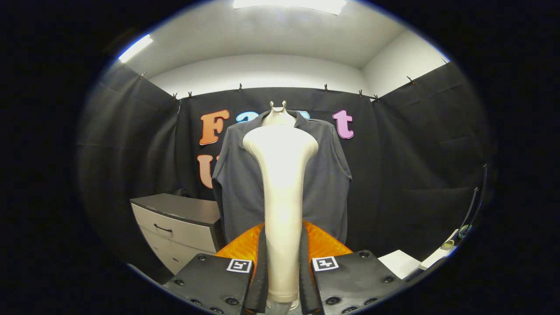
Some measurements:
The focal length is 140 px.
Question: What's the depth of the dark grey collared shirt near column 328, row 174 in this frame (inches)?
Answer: approx. 17.7in

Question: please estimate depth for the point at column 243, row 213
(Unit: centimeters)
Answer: approx. 43.2cm

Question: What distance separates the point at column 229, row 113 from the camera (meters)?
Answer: approx. 1.142m

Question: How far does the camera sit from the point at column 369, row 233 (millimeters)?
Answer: approx. 995mm

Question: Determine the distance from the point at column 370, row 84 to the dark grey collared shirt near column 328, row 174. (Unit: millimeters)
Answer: approx. 2345mm

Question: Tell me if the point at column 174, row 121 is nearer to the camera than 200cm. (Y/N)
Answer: Y

